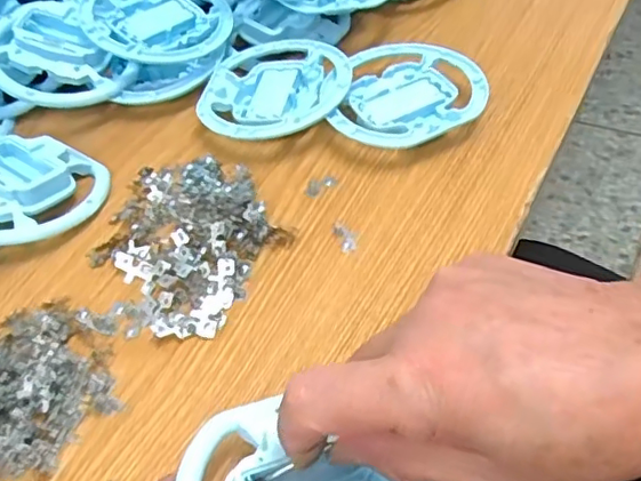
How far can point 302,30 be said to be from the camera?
47.9 centimetres

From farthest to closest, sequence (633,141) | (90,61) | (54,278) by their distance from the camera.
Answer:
(633,141)
(90,61)
(54,278)

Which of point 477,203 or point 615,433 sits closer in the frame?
point 615,433

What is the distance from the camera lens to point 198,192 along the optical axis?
0.396 m

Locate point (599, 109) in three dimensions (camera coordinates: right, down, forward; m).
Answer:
(0.657, -0.310, 1.529)

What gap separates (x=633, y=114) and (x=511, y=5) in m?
1.154

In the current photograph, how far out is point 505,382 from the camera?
199 mm

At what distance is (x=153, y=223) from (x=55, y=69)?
0.147 meters

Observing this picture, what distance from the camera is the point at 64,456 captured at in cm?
29.9

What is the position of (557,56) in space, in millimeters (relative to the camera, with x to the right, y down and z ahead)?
(170, -132, 466)

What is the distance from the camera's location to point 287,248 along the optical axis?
364 mm

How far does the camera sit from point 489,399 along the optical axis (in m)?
0.198

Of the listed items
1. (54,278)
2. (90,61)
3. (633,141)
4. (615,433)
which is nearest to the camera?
(615,433)

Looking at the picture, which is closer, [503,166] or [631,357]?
[631,357]

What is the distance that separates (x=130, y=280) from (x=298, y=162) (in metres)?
0.128

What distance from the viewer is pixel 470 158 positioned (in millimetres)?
407

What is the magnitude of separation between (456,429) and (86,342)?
8.37 inches

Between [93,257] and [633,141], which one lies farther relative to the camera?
[633,141]

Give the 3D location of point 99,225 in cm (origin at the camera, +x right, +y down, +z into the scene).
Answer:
(-13.3, -0.9, 39.5)

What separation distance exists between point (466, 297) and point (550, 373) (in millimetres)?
35

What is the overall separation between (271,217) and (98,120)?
0.594 ft

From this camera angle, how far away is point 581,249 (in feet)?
4.259

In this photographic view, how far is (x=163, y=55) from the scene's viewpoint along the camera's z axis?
0.450 meters
